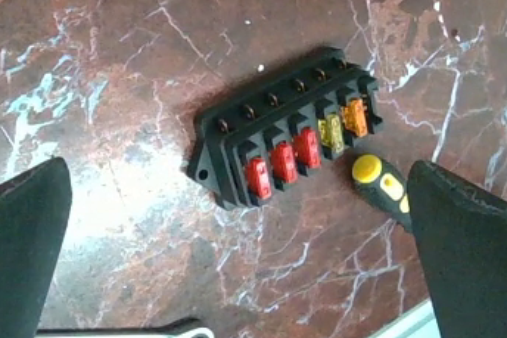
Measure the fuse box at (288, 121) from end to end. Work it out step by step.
Physical span ≈ 10.1 cm
Edge pixels: (198, 180), (367, 72)
Span in the image = √((367 - 198)² + (180 - 72)²) = 201 px
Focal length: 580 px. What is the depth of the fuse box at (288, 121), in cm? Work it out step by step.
Depth = focal length · physical span / span in the image = 580 · 10.1 / 201 = 29.1 cm
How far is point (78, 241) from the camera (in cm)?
24.9
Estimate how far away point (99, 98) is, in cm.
24.2
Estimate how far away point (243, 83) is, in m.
0.283
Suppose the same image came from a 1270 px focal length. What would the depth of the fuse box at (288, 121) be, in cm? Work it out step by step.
Depth = focal length · physical span / span in the image = 1270 · 10.1 / 201 = 63.8 cm
